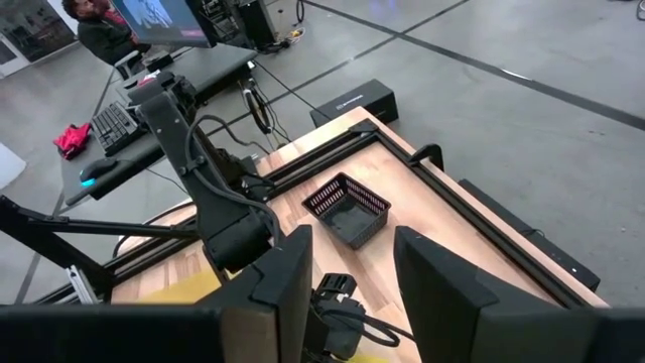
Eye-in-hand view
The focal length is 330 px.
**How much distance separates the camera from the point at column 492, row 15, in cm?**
approx. 289.2 cm

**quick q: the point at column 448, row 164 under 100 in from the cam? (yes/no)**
yes

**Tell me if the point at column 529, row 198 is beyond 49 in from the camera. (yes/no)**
yes

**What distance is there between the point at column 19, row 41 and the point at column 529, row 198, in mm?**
approx. 6846 mm

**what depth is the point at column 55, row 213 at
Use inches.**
approx. 107.4 in

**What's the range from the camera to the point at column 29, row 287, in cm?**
approx. 228.0 cm

